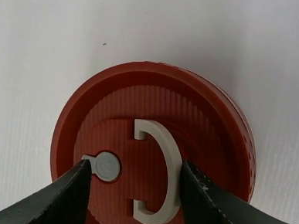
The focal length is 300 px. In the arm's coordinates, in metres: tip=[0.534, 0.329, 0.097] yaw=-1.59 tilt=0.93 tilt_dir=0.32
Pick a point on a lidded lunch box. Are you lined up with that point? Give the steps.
Lidded lunch box: at (203, 113)
Spot straight below the gripper: (138, 163)
Gap right in the picture: about 0.032 m
Gap up in the picture: about 0.025 m
Picture right, in the arm's axes = (cos(yaw), sin(yaw)) = (cos(-1.59), sin(-1.59)) = (-0.019, -1.000)
Picture up, in the arm's axes = (-sin(yaw), cos(yaw)) = (1.000, -0.019)
Move = gap right * picture right + gap up * picture up = 0.032 * (-0.019, -1.000) + 0.025 * (1.000, -0.019) = (0.024, -0.032) m
Goal = tip + move = (0.534, 0.329) + (0.024, -0.032) = (0.558, 0.297) m
Distance to move = sqrt(0.024^2 + (-0.032)^2) = 0.040 m
Lined up (within 0.02 m)? 0.040 >= 0.02, so no
